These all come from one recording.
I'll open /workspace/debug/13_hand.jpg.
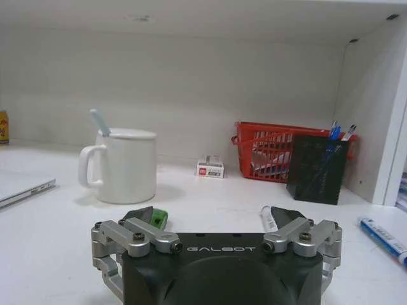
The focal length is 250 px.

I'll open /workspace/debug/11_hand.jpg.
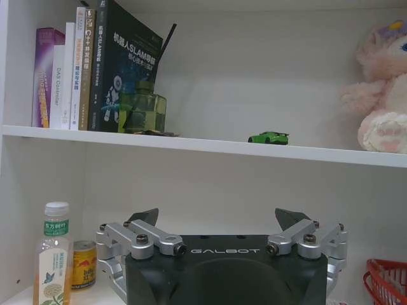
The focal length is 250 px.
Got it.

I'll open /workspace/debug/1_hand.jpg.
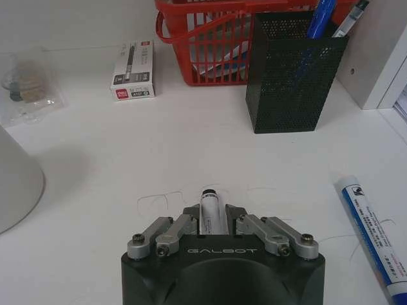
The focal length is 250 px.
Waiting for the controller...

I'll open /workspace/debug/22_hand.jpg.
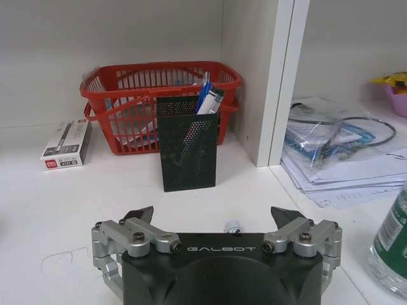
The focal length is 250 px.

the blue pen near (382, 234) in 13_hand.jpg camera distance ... 28 cm
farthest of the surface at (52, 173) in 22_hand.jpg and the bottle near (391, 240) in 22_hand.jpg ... the surface at (52, 173) in 22_hand.jpg
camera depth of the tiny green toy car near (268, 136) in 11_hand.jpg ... 42 cm
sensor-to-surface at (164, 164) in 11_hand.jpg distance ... 64 cm
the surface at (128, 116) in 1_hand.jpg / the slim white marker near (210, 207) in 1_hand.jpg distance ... 18 cm
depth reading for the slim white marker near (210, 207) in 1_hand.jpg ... 21 cm
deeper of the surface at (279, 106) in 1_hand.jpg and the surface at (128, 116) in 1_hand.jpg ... the surface at (128, 116) in 1_hand.jpg
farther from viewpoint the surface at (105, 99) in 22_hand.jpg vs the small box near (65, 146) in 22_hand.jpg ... the small box near (65, 146) in 22_hand.jpg
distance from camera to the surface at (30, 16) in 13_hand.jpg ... 60 cm
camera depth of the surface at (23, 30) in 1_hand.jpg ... 45 cm
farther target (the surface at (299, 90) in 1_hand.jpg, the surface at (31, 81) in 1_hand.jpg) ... the surface at (31, 81) in 1_hand.jpg
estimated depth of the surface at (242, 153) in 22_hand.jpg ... 42 cm
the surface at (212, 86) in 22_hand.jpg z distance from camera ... 33 cm
